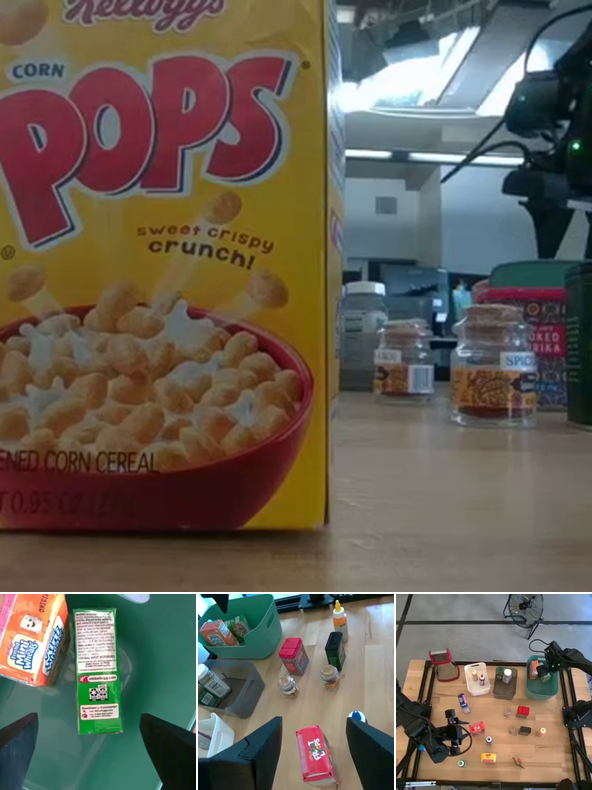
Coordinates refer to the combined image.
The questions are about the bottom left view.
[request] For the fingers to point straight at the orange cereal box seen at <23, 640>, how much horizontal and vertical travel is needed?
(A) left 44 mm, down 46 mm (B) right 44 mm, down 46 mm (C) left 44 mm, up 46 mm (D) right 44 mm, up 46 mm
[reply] C
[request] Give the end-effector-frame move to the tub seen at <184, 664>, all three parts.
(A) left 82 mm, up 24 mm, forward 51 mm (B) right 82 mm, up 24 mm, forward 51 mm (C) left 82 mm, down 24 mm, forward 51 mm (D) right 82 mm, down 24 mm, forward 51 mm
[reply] B
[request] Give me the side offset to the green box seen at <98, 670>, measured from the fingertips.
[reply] Right 12 mm
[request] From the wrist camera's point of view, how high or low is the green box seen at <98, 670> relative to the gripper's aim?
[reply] Up 16 mm
